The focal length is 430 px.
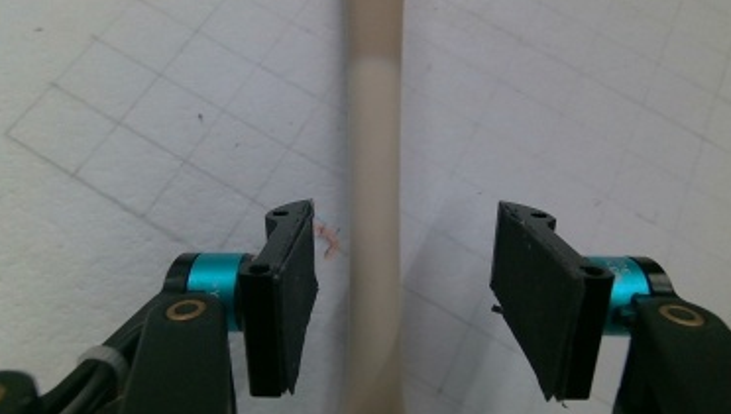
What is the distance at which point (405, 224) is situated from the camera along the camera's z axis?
12.6 cm

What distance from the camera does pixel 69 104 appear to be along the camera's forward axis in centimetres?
12.5

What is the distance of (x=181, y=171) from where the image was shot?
0.404ft

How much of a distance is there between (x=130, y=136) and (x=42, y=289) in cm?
4.7

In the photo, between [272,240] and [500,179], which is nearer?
[272,240]

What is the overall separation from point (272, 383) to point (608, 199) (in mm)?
119

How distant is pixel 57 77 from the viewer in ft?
0.42

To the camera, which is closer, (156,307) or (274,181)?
(156,307)

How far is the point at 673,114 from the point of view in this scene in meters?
0.15

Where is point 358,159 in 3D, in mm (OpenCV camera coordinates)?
(-2, -14, 130)

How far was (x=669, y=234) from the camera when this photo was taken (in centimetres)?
13.6

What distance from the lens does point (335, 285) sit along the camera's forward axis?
0.12 m

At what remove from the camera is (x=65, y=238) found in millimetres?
114

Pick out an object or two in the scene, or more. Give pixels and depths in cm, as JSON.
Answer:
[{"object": "handle", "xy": [376, 175], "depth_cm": 12.9}]

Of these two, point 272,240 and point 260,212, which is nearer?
point 272,240

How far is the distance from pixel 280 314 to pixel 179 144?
0.08m

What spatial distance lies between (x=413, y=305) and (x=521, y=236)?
0.04 meters

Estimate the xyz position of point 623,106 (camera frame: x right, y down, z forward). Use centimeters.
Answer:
(9.0, -3.5, 14.8)
